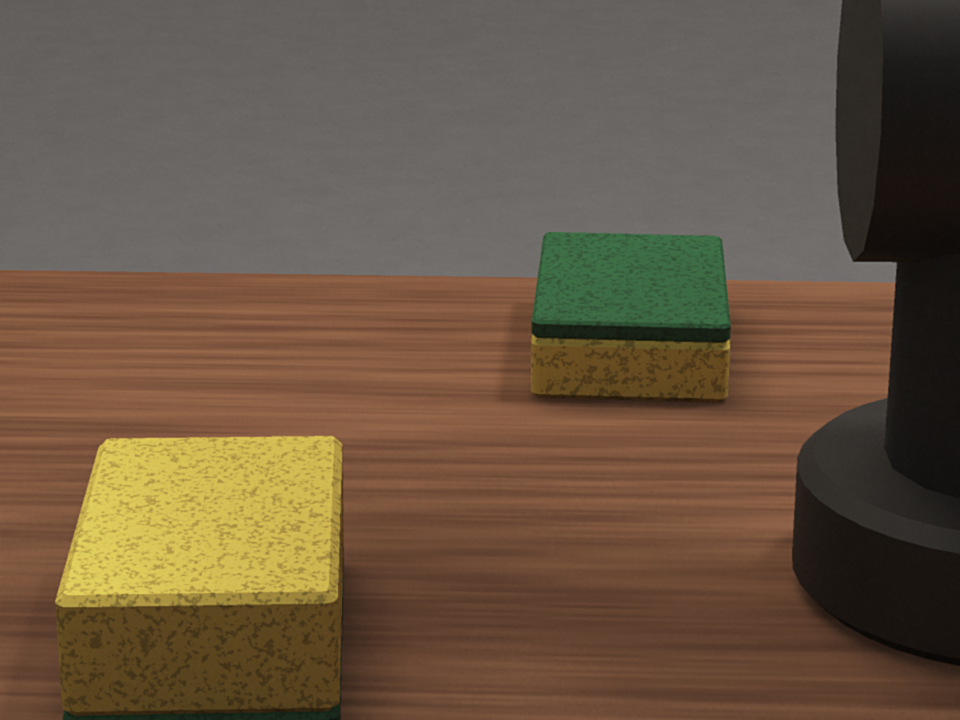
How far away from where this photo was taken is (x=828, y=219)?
10.758ft

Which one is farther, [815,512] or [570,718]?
[815,512]

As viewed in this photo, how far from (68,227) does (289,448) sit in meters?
2.68

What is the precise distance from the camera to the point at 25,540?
0.64 meters

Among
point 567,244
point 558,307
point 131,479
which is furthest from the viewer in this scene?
point 567,244

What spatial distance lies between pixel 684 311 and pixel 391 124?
3.04 meters

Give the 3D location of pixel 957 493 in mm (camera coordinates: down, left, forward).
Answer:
(32, -116, 579)

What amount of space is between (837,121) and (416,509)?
0.16 m

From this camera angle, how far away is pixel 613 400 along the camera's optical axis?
73.8 centimetres

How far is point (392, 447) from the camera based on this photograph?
701 millimetres

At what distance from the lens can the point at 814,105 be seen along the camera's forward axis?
388.1 cm

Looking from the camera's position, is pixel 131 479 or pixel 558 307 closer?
pixel 131 479

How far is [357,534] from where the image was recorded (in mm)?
643

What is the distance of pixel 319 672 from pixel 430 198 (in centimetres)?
285.0

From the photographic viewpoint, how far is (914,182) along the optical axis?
0.54m

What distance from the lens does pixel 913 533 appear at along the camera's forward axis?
0.57 m

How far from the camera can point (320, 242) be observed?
10.397 feet

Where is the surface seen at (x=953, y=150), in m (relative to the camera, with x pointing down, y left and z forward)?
(-0.047, -0.106, 0.535)

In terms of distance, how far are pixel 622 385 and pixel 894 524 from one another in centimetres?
17.7

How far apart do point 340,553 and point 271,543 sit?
0.079ft

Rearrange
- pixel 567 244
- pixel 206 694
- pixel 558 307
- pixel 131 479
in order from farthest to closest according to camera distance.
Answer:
pixel 567 244 → pixel 558 307 → pixel 131 479 → pixel 206 694

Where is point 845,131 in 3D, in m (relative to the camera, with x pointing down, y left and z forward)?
(-0.057, -0.091, 0.592)
